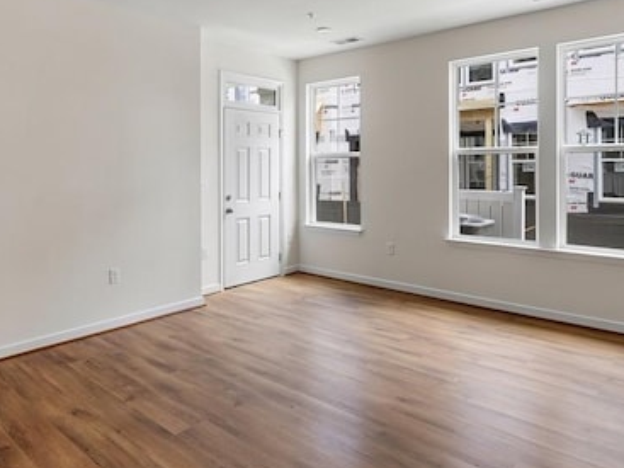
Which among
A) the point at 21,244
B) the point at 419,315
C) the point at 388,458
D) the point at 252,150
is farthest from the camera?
the point at 252,150

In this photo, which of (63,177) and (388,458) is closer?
(388,458)

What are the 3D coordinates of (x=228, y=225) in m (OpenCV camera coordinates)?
(-0.91, -0.11, 5.36)

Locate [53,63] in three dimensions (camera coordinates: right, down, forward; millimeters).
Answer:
(-1956, -1296, 3622)

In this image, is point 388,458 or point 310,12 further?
point 310,12

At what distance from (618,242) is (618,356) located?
1254 mm

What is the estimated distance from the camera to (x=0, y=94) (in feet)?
11.1

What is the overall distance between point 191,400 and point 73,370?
102 cm

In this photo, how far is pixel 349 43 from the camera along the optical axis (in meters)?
5.17

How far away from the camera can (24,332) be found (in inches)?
144

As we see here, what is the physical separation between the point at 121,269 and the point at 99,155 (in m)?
0.98

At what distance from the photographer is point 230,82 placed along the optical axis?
524cm

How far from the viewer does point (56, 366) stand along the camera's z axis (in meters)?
3.40

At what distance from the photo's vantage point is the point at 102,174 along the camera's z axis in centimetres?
400

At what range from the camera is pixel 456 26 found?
4550mm

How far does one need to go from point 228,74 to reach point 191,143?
1065 mm

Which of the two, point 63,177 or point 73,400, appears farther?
point 63,177

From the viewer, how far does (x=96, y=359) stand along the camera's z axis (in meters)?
3.52

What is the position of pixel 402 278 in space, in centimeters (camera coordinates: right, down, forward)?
(98, 46, 529)

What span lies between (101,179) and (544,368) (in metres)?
3.60

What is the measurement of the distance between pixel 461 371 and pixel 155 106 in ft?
10.8

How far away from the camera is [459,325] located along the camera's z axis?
4.13 m

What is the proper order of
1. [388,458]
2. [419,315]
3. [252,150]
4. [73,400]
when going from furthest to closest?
[252,150], [419,315], [73,400], [388,458]
